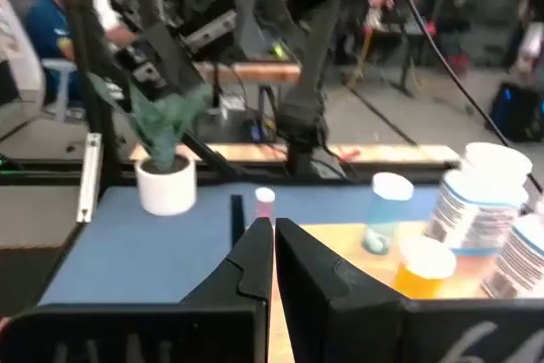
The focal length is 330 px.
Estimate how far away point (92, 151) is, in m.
0.553
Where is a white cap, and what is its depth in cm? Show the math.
Pixel: (393, 187)
Opposite edges: (372, 186), (413, 186)
Apparent span = 413 - 372 = 41 px
Real span ≈ 3.1 cm
Distance = focal length × real span / apparent span = 330 × 3.1 / 41 = 25.0 cm
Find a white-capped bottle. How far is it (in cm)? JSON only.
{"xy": [483, 200], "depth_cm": 23.1}
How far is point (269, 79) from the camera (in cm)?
160.1
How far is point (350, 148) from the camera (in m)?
0.789
